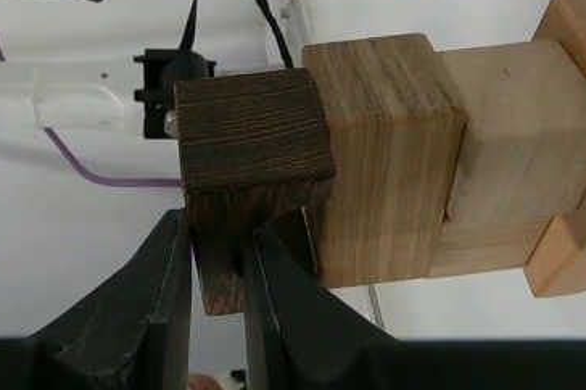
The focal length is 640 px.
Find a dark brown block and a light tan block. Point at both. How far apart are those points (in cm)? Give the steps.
Dark brown block: pixel (255, 157), depth ≈ 12.4 cm
Light tan block: pixel (541, 131), depth ≈ 12.7 cm
Offset across the image ≈ 5.8 cm
Depth offset = 12.7 - 12.4 = 0.3 cm
Straight-line distance = sqrt(offset across the image^2 + depth offset^2) = sqrt(5.8^2 + 0.3^2) = 5.8 cm
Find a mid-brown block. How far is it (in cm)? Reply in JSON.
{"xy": [395, 116], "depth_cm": 12.7}
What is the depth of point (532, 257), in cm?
17.1
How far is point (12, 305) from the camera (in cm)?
165.3
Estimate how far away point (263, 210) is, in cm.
12.8
